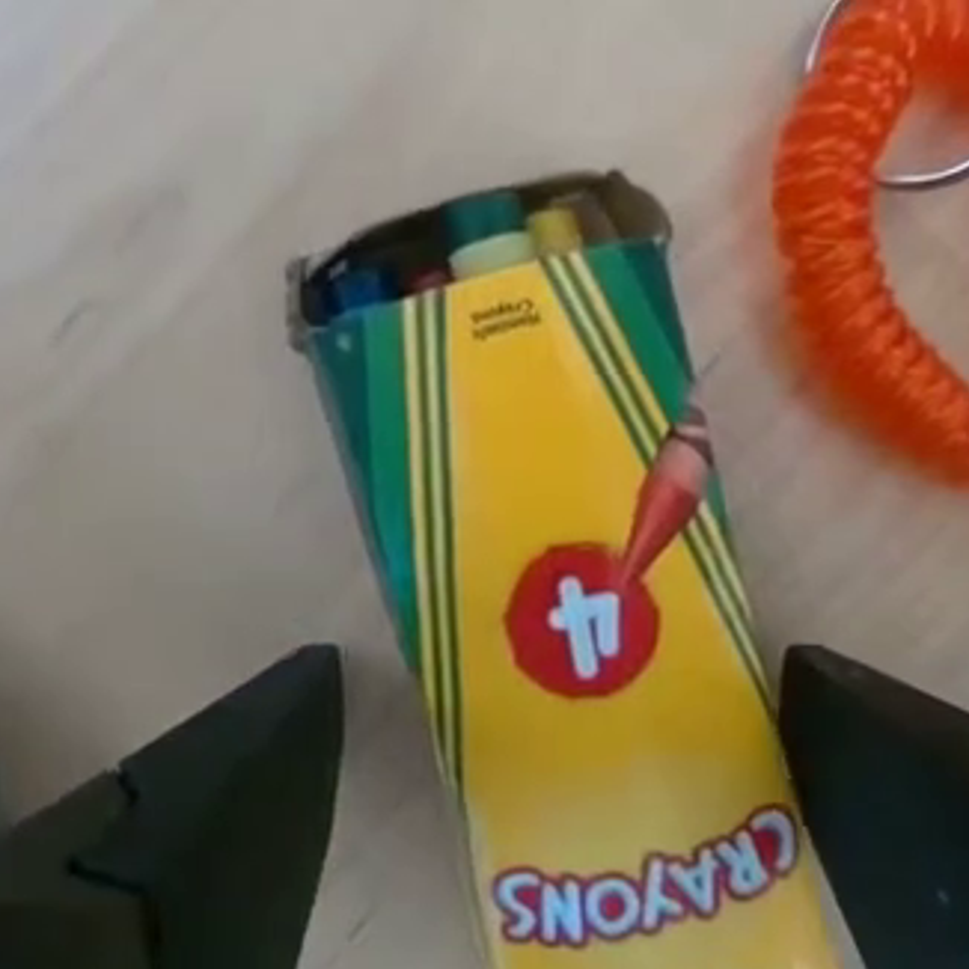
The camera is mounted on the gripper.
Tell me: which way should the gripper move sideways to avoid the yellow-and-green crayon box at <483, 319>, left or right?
Right

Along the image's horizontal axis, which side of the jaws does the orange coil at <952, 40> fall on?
Right

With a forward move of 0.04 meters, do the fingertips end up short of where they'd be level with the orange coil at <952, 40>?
Nope

